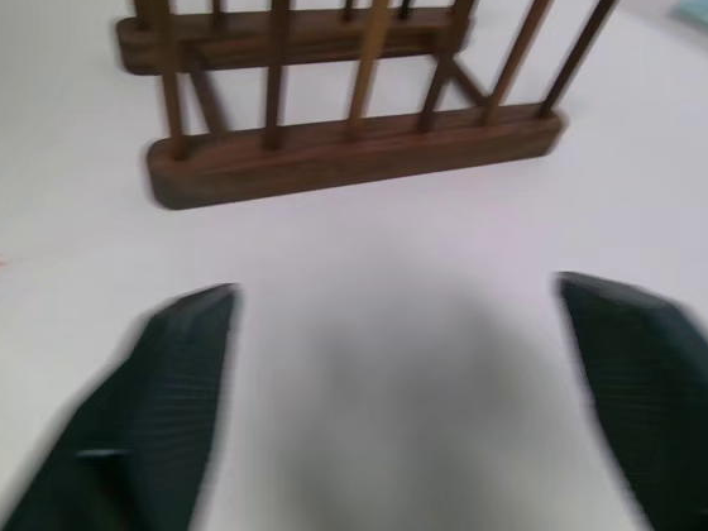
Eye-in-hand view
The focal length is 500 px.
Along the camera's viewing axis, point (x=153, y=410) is 64 mm out.
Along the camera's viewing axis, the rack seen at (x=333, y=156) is 214 mm out.
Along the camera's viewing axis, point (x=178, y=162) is 197 mm out.
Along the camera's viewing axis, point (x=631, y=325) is 78 mm out.
